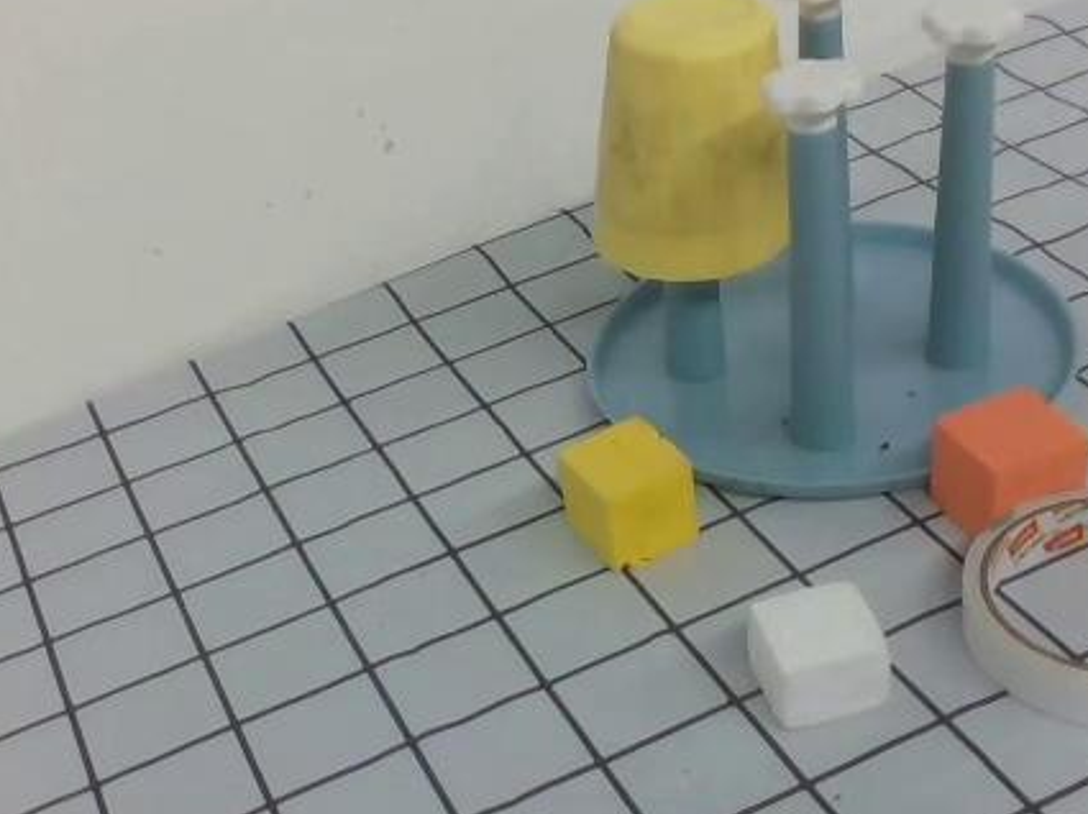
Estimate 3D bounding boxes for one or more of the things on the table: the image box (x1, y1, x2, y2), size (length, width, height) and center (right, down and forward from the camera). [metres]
- white cube: [748, 584, 891, 730], [0.037, 0.030, 0.030], [0.083, 0.079, 0.475] m

